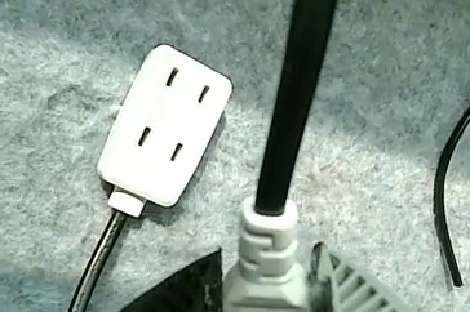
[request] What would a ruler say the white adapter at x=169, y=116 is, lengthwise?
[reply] 5.6 cm
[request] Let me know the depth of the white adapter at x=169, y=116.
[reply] 19.6 cm
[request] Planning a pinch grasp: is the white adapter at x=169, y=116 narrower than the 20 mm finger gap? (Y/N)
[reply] N
